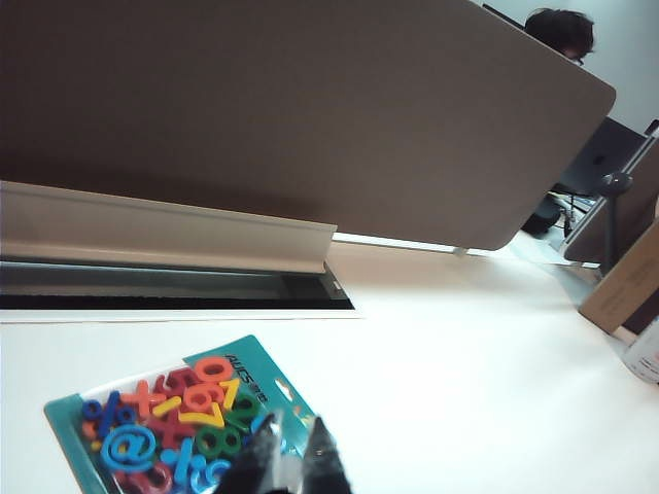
**Question:** For my depth test, please say which of the spot at (505, 339) and the spot at (444, 60) is the farther object. Use a full sentence.
**Answer:** Between the spot at (505, 339) and the spot at (444, 60), the one lying at greater depth is the spot at (505, 339).

**Question:** The spot at (174, 168) from the spot at (527, 111), distance? Use a full sentence.
**Answer:** Measured in 3D, the distance from the spot at (174, 168) to the spot at (527, 111) is 477 millimetres.

**Question:** Are the camera and the dark-haired person separated by more than 3000 millimetres? Not visible? Then just say 'can't see it'.
**Answer:** No.

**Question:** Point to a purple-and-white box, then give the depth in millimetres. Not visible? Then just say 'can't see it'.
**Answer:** can't see it

